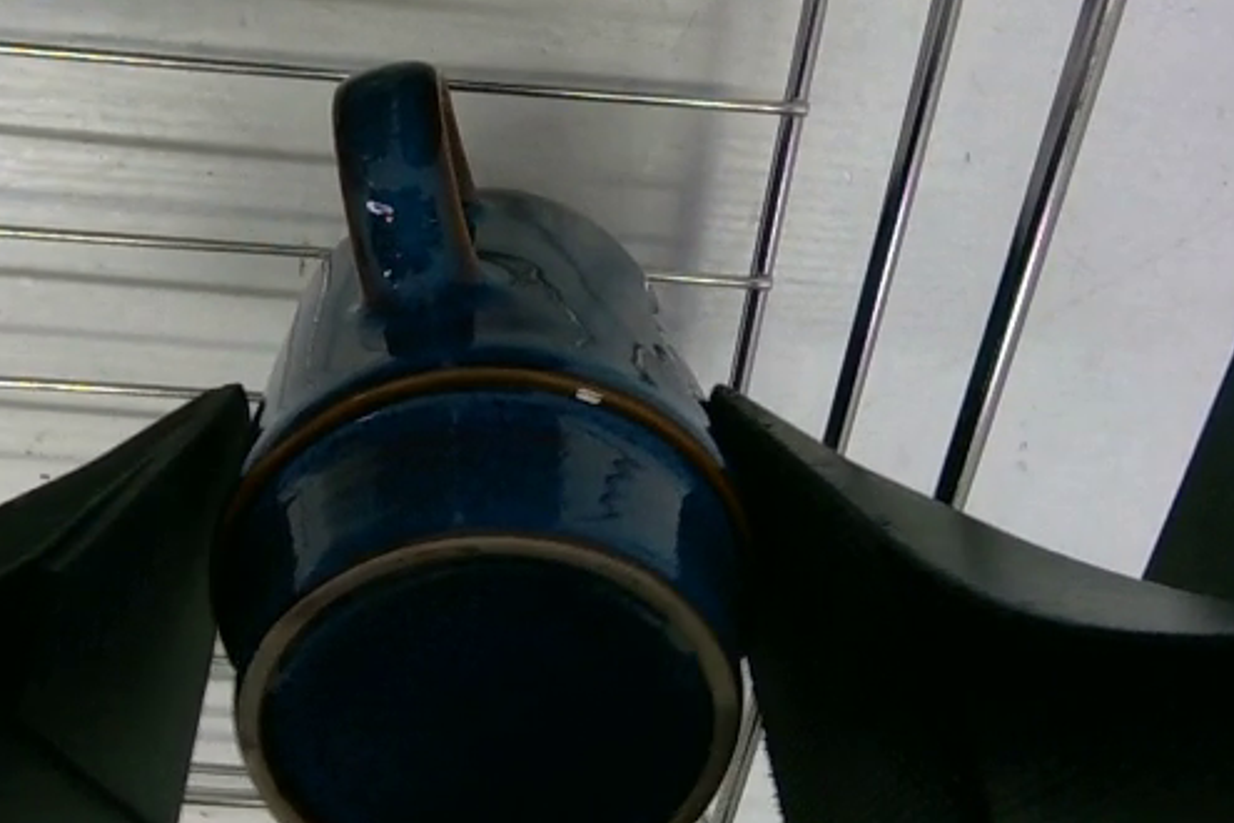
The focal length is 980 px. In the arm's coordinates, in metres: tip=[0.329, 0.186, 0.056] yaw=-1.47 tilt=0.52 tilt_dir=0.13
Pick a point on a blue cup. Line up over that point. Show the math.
Blue cup: at (477, 569)
Going straight down, the gripper lands at: (469, 385)
Gap right in the picture ≈ 0.003 m
Gap up in the picture ≈ 0.013 m (measured in the arm's xy plane; from this camera angle, the point appears below the landing spot)
Picture right, in the arm's axes = (cos(yaw), sin(yaw)) = (cos(-1.47), sin(-1.47)) = (0.101, -0.995)
Picture up, in the arm's axes = (-sin(yaw), cos(yaw)) = (0.995, 0.101)
Move = gap right × picture right + gap up × picture up = 0.003 × (0.101, -0.995) + 0.013 × (0.995, 0.101) = (0.013, -0.002) m
Goal = tip + move = (0.329, 0.186) + (0.013, -0.002) = (0.342, 0.184) m
Length of the move = √(0.013² + (-0.002)²) = 0.013 m
Lined up to begin with (within 0.02 m)? 0.013 < 0.02, so yes
